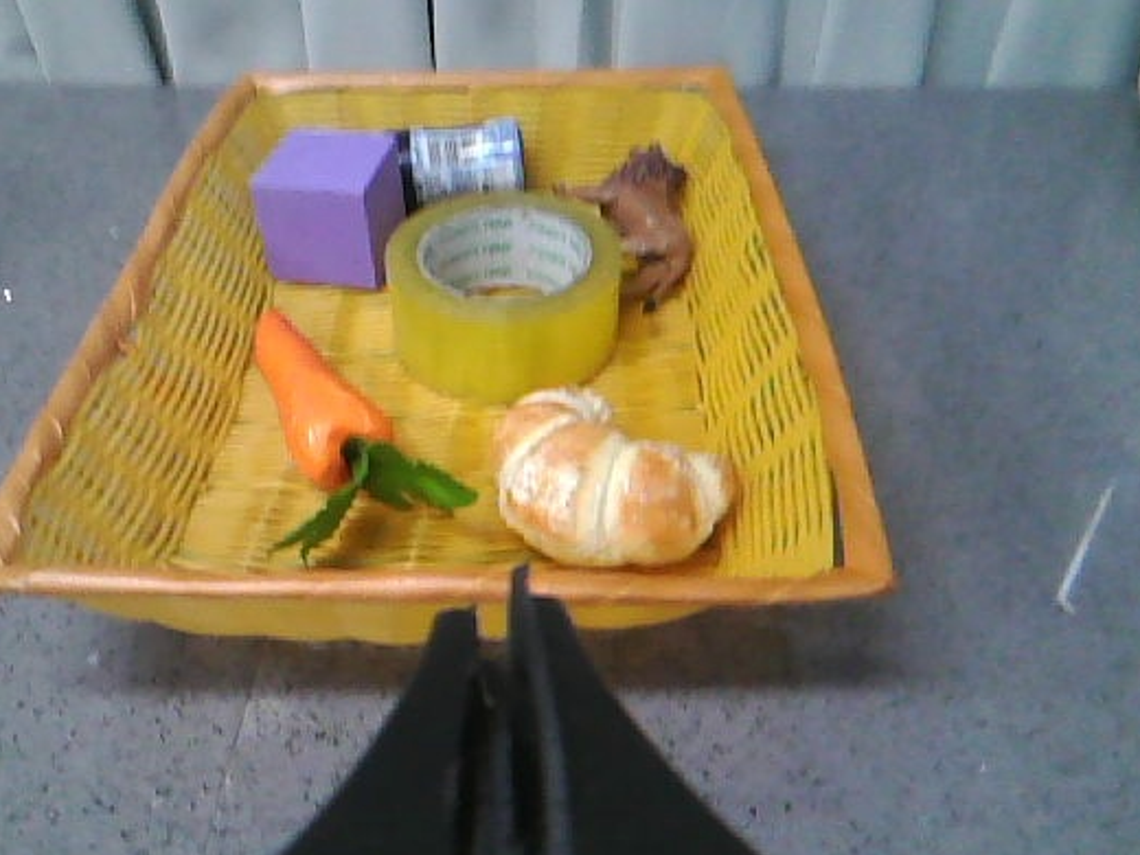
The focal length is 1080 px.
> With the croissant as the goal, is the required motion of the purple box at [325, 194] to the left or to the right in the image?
Right.
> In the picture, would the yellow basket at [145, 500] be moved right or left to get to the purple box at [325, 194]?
Right.
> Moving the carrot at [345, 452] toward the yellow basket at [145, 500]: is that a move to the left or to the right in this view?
Left.
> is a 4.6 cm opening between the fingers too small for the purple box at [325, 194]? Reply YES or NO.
YES.
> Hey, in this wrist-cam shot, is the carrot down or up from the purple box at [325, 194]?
Down.
